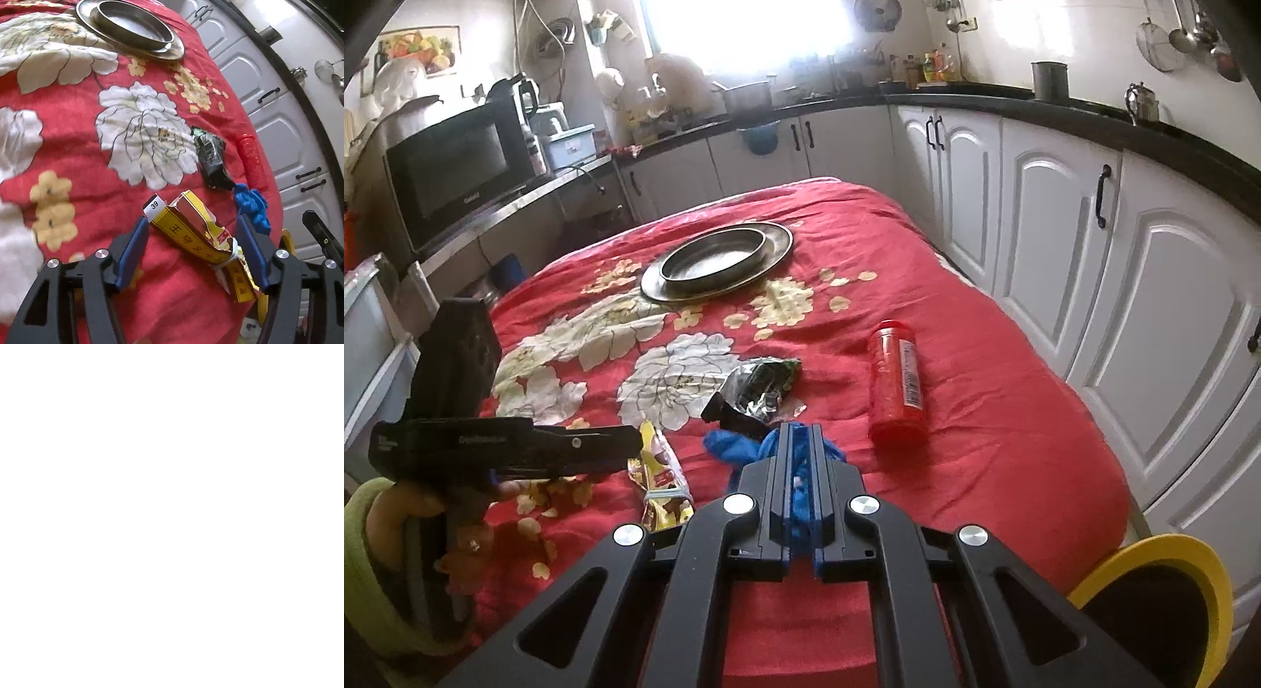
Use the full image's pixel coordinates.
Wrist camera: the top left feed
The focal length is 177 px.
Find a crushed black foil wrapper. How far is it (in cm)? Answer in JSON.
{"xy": [212, 162], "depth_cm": 17.4}
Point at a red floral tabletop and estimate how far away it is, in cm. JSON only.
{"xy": [76, 167], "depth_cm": 9.6}
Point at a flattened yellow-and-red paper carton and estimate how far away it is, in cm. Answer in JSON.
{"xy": [199, 238], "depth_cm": 12.4}
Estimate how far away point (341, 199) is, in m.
0.554
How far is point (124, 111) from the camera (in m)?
0.136
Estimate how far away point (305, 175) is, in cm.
66.5
